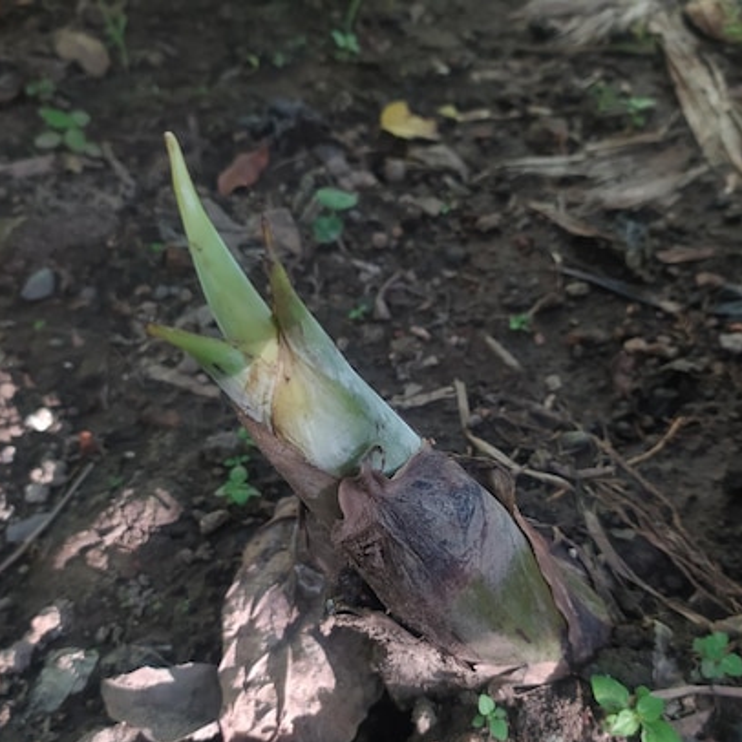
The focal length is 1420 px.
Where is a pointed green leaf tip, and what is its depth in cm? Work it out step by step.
Location: (218, 267)
Edges: (167, 132), (256, 351)
Span in pixels = sqrt((256 - 167)**2 + (351 - 132)**2) = 236 px
True span ~ 9.4 cm
Distance from the camera = focal length * true span / span in pixels = 1420 * 9.4 / 236 = 56.6 cm
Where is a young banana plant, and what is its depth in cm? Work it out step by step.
Location: (381, 477)
Edges: (169, 137), (560, 671)
Span in pixels = sqrt((560 - 169)**2 + (671 - 137)**2) = 662 px
True span ~ 28.0 cm
Distance from the camera = focal length * true span / span in pixels = 1420 * 28.0 / 662 = 60.1 cm
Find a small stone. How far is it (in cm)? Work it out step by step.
Location: (63, 678)
Edges: (31, 711), (88, 651)
Span in pixels = sqrt((88 - 31)**2 + (711 - 651)**2) = 83 px
True span ~ 4.1 cm
Distance from the camera = focal length * true span / span in pixels = 1420 * 4.1 / 83 = 70.1 cm
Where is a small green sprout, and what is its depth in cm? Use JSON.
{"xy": [636, 717], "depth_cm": 65.4}
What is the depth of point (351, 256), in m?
0.931
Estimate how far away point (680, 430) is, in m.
0.814
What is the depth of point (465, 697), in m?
0.671
